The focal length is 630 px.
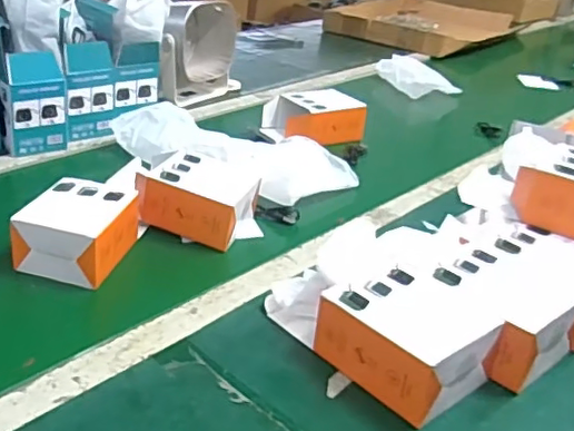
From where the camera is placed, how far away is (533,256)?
65.9 centimetres

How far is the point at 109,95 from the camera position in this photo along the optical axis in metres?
0.99

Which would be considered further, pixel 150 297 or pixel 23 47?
pixel 23 47

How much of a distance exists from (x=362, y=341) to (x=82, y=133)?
24.31 inches

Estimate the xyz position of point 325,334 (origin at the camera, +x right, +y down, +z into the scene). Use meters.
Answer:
(0.031, 0.103, 0.570)

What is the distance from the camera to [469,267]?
623 mm

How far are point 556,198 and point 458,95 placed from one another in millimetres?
821

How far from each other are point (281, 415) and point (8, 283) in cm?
32.8

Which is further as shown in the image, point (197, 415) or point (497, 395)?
point (497, 395)

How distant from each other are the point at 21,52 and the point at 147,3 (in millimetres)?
227

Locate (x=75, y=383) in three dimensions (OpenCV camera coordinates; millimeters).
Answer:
(-175, 139, 506)

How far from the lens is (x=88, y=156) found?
103.4 centimetres

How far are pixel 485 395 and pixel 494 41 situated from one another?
1705 mm

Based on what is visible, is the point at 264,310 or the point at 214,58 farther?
the point at 214,58

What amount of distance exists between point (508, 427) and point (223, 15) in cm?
93.7

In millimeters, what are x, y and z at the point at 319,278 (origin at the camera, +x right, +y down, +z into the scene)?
(27, 57, 585)

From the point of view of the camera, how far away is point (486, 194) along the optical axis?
768 millimetres

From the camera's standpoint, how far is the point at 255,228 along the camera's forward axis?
2.568 feet

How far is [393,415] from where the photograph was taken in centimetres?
53.3

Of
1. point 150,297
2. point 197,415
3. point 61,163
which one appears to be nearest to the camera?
point 197,415

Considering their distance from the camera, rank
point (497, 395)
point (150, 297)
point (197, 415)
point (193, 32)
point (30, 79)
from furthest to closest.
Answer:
point (193, 32), point (30, 79), point (150, 297), point (497, 395), point (197, 415)

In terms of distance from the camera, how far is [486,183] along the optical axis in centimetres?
77.8

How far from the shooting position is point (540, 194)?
70.4 centimetres
